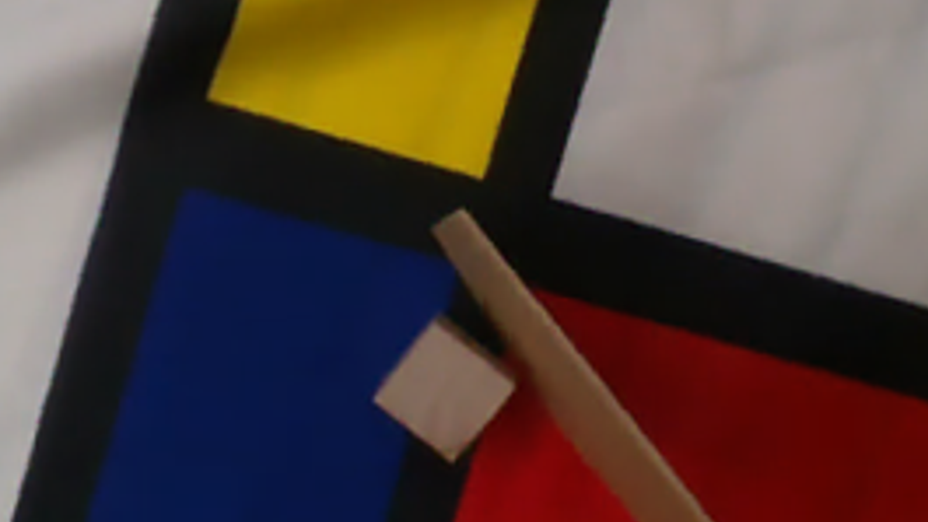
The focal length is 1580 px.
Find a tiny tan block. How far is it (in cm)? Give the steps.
Position in the image: (446, 387)
Edge pixels: (411, 433), (478, 348)
Span in pixels = √((478 − 411)² + (433 − 348)²) = 108 px
Real span ≈ 3.0 cm
Depth = focal length × real span / span in pixels = 1580 × 3.0 / 108 = 43.9 cm
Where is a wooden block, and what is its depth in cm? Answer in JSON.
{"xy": [604, 432], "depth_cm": 41.5}
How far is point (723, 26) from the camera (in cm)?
46.1
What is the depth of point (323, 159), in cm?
45.8
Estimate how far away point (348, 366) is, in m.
0.464
